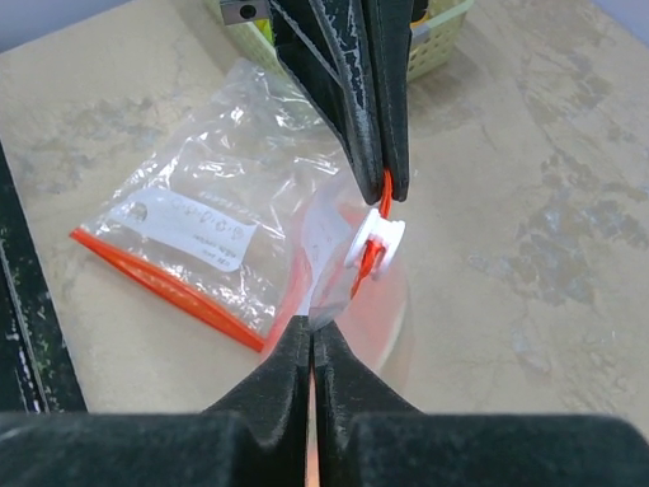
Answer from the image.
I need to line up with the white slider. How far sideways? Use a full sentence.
Laterally, the white slider lies away from the gripper tips by 1.8 centimeters to the right.

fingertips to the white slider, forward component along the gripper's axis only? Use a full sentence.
The forward distance from the fingertips along the approach axis to the white slider is 1.7 centimeters.

